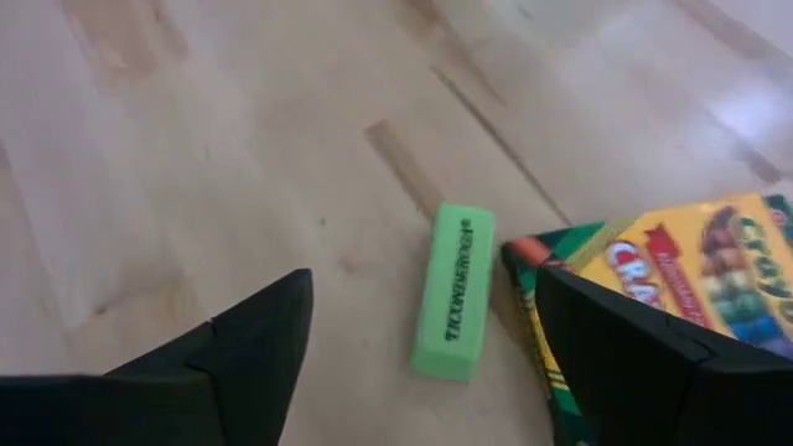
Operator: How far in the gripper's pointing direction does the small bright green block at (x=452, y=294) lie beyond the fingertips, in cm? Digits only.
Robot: 2.3
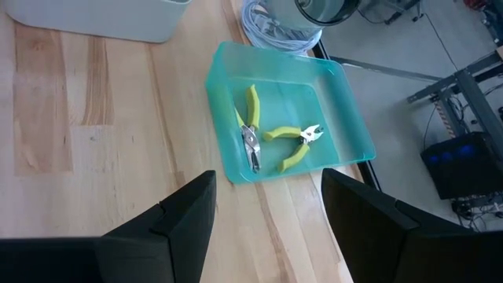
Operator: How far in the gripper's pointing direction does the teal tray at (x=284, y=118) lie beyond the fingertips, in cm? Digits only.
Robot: 32.5
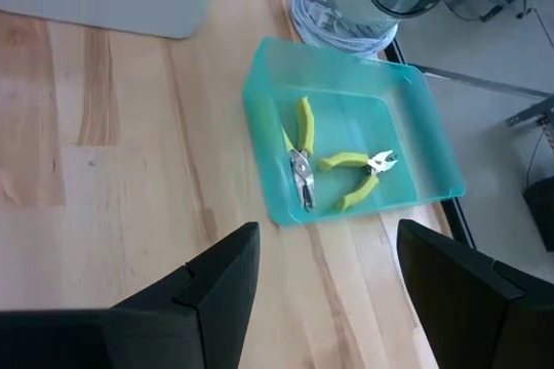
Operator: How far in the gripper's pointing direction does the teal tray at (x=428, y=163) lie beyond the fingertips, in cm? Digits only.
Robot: 34.6
